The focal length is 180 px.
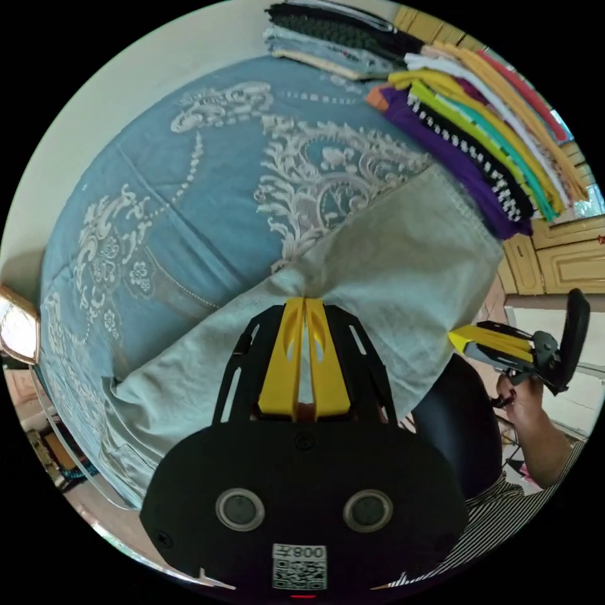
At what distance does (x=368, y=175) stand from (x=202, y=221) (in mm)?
378

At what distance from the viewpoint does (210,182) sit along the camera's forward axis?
302 mm

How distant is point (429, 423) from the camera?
1.006 feet

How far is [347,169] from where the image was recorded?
0.319m

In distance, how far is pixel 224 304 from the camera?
30.8cm

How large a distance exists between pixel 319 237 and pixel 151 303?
384mm

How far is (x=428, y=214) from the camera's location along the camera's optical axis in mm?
331

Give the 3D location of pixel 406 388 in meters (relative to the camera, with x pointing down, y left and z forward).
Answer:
(0.161, -0.205, 0.301)

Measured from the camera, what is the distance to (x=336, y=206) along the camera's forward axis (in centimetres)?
31.9

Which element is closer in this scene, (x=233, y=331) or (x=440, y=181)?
(x=233, y=331)

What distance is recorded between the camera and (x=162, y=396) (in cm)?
25.6

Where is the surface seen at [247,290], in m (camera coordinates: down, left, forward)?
(-0.030, 0.096, 0.287)

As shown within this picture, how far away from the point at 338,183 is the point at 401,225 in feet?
0.540

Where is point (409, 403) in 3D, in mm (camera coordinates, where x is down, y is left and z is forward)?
(198, -218, 299)

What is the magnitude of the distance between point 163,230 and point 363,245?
43.6 centimetres

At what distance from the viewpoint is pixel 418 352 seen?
30.6 cm

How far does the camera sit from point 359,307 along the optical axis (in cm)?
30.8

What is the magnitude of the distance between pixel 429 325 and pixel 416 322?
0.116ft

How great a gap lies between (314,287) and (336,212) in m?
0.161
